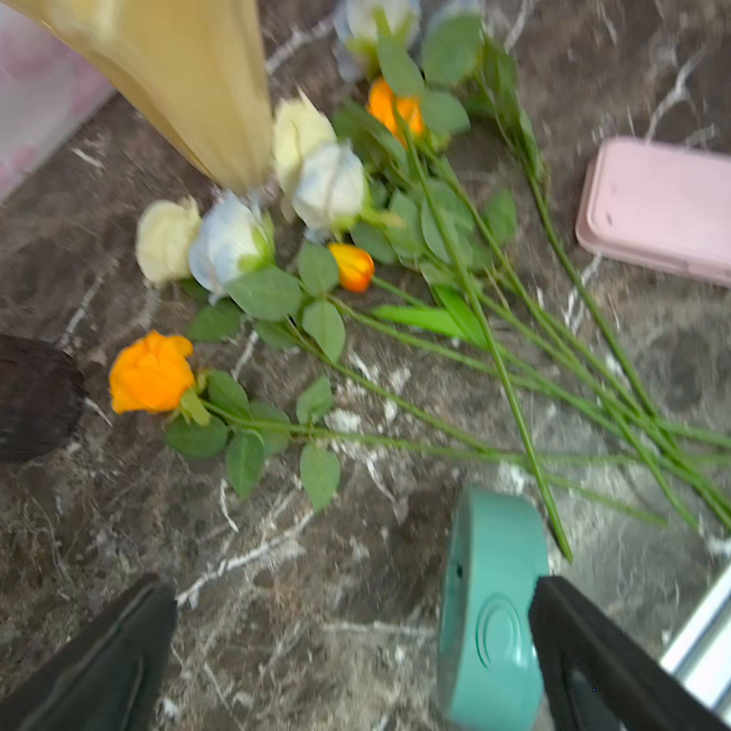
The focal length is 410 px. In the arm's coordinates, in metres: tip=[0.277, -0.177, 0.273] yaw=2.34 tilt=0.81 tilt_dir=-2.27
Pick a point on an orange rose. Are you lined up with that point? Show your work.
Orange rose: pixel (151, 376)
Going straight down, the gripper lands at: (384, 538)
Offset right in the image: about -0.182 m
Offset up in the image: about 0.116 m
Image right, in the arm's axes = (cos(yaw), sin(yaw)) = (cos(2.34), sin(2.34)) = (-0.696, 0.718)
Image up, in the arm's axes = (-sin(yaw), cos(yaw)) = (-0.718, -0.696)
Move = offset right * image right + offset up * image up = -0.182 * (-0.696, 0.718) + 0.116 * (-0.718, -0.696) = (0.043, -0.211) m
Goal = tip + move = (0.277, -0.177) + (0.043, -0.211) = (0.320, -0.388) m
Distance to move = sqrt(0.043^2 + (-0.211)^2) = 0.215 m
Lined up (within 0.02 m)? 0.215 >= 0.02, so no
